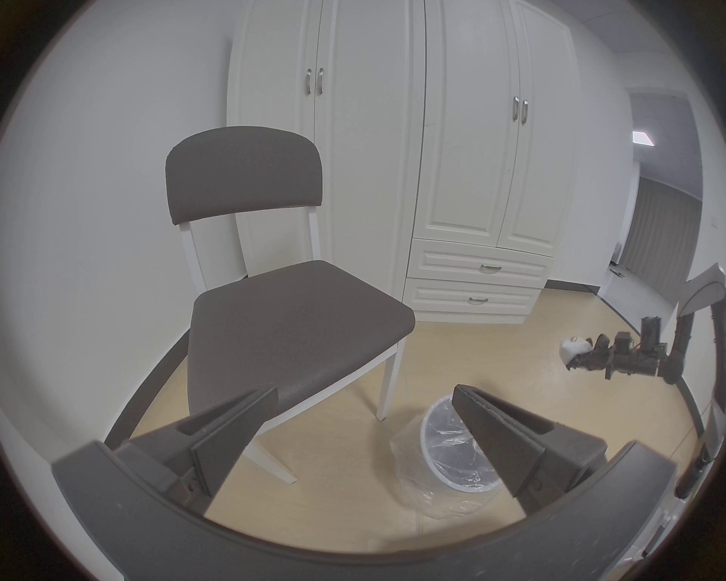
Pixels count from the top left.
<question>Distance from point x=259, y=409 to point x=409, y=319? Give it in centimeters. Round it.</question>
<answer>30</answer>
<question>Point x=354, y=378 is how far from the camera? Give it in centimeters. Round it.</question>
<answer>32</answer>
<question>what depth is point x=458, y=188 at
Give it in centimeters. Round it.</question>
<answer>67</answer>
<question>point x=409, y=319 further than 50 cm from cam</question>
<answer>no</answer>
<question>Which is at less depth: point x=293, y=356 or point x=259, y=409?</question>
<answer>point x=259, y=409</answer>
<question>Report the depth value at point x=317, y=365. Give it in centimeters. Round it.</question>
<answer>25</answer>
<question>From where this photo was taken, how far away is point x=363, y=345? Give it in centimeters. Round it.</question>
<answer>28</answer>
